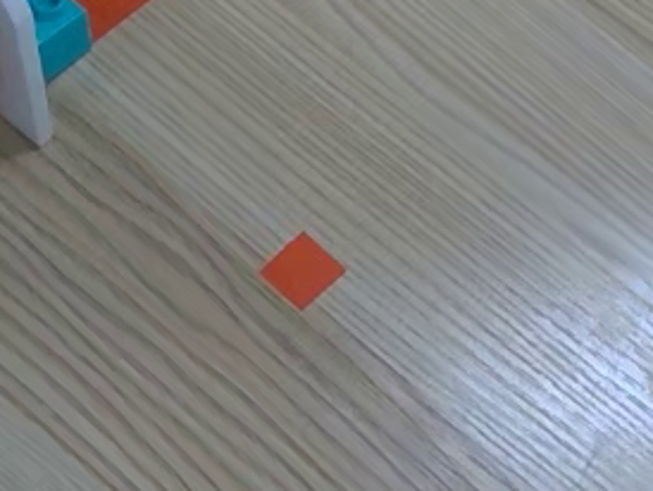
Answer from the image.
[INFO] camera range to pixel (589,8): 35.8cm.
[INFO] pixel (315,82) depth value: 33.6cm.
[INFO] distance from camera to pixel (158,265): 30.6cm.
